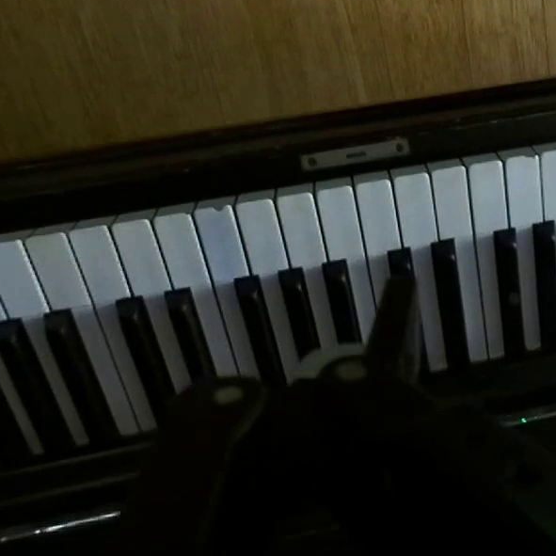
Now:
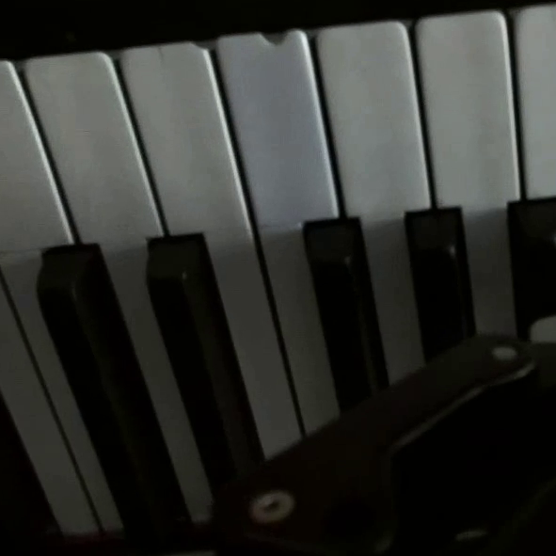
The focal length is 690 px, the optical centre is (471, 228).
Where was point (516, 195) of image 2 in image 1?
[324, 260]
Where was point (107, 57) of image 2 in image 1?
[147, 220]
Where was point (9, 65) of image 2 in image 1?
[104, 226]
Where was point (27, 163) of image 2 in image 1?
[111, 264]
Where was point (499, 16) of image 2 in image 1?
[310, 185]
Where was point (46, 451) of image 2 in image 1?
[114, 393]
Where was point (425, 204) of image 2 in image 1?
[286, 267]
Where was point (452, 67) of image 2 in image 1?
[292, 213]
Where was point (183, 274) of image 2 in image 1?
[184, 306]
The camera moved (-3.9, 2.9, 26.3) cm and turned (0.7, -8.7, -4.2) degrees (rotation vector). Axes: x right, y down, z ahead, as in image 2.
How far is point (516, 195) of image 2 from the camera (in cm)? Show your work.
Same point in image 1: (324, 260)
Lens distortion: small
Without the rotation = (324, 260) rotated by (-0.7, 8.7, 4.2) degrees = (429, 261)
Disparity in x = 429 - 516 = -87 px
Pixels from centre = 429 - 471 = -42 px
Depth = (focal length * move right - pixels from centre * move ahead) / disparity = (690 * (-3.9) - (-42) * 26.3) / (-87) = (-2691 - (-1104.6)) / (-87) = -1586.4 / (-87) = 18.2 cm
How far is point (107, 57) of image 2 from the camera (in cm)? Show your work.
Same point in image 1: (147, 220)
Lens distortion: small
Without the rotation = (147, 220) rotated by (-0.7, 8.7, 4.2) degrees = (268, 210)
Disparity in x = 268 - 107 = 161 px
Pixels from centre = 268 - 471 = -203 px
Depth = (focal length * move right - pixels from centre * move ahead) / disparity = (690 * (-3.9) - (-203) * 26.3) / 161 = (-2691 - (-5338.9)) / 161 = 2647.9 / 161 = 16.4 cm
